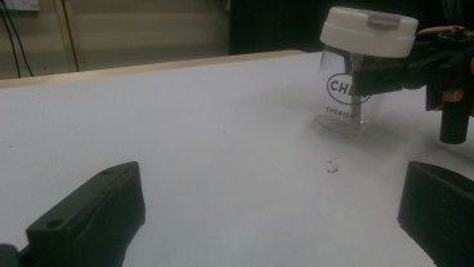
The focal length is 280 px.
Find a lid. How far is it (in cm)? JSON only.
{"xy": [366, 32], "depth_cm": 23.7}
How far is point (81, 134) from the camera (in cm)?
25.9
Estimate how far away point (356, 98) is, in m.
0.271
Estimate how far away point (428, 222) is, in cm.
8.1
